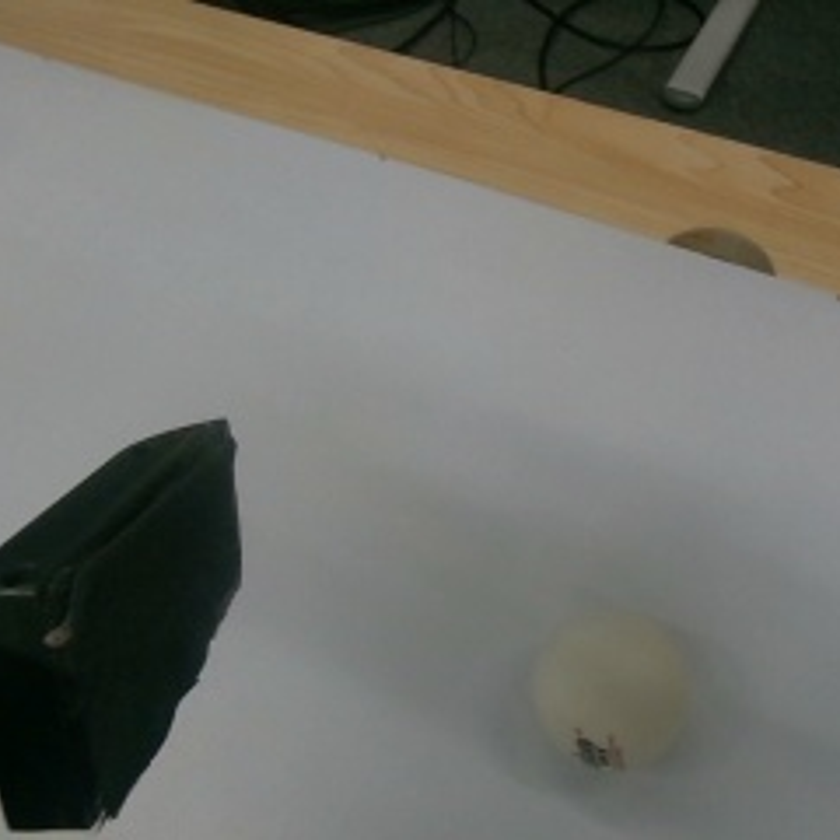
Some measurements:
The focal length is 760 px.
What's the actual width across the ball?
4.0 centimetres
